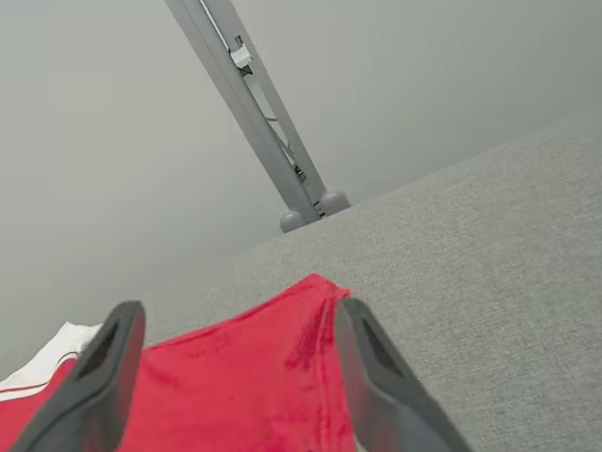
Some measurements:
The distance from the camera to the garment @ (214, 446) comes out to 0.257 m.
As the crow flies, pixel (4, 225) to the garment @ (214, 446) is 0.696 m.
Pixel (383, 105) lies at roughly 0.665 m from the camera.
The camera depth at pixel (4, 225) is 0.761 m.
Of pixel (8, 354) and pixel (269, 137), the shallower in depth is pixel (8, 354).
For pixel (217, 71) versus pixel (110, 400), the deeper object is pixel (217, 71).
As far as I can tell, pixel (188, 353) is 0.337 m from the camera.
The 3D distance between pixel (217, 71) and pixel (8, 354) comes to 0.455 m.
